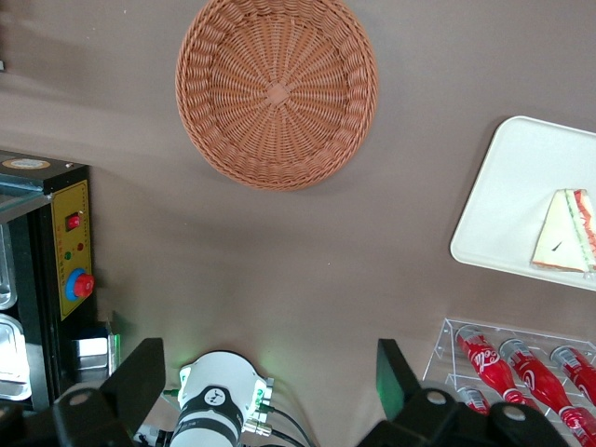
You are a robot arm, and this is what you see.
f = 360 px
For this image, determine the depth of the sandwich at pixel (564, 233). [inches] -> 25.2
For this image, determine the depth of the tray at pixel (507, 204). [inches] -> 24.6
For this image, determine the depth of the surface at (395, 133). [inches] -> 23.3
